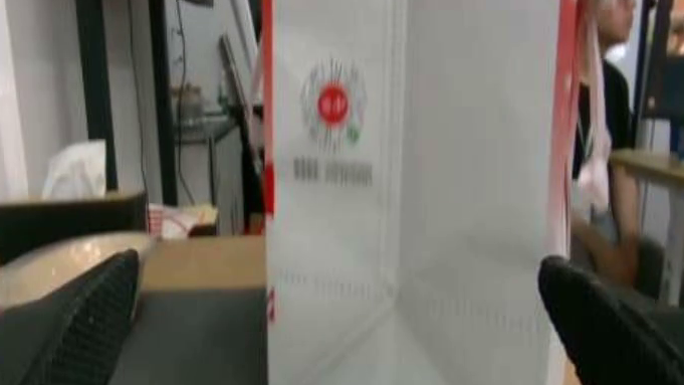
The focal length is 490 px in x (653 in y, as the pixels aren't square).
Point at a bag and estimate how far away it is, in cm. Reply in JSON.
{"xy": [415, 184], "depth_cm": 29.8}
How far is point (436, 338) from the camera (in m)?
0.305
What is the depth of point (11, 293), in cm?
49.6
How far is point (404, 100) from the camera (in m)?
0.294
